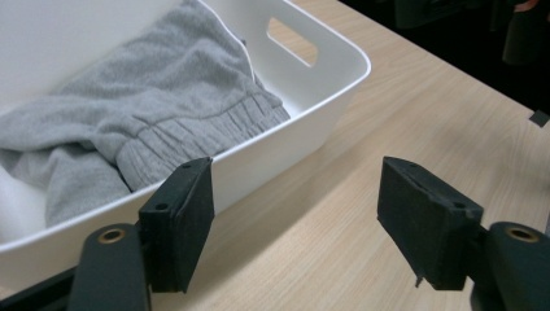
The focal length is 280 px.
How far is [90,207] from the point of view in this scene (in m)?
0.134

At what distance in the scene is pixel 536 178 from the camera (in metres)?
0.334

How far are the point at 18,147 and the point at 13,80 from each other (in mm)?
82

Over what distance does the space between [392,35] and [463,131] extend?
0.813 feet

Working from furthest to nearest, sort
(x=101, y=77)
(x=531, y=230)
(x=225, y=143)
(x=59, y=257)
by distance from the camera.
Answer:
(x=101, y=77)
(x=225, y=143)
(x=59, y=257)
(x=531, y=230)

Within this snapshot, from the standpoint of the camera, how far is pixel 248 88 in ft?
0.764

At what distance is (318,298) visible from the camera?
0.195 meters

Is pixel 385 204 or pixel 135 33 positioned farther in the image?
pixel 135 33

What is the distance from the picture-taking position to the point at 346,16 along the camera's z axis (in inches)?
20.95

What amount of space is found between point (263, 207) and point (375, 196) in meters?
0.109

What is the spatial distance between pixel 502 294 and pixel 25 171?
257 mm

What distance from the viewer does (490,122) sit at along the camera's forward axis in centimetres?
39.3

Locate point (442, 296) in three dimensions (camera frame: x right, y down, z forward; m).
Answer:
(0.130, 0.109, 0.216)

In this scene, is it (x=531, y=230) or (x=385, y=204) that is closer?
(x=531, y=230)

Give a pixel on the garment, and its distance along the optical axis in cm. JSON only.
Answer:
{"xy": [139, 110], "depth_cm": 18.3}

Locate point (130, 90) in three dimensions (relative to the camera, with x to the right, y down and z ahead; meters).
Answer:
(-0.125, -0.057, 0.241)

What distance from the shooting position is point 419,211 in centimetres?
7.7

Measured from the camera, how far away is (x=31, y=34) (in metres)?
0.215
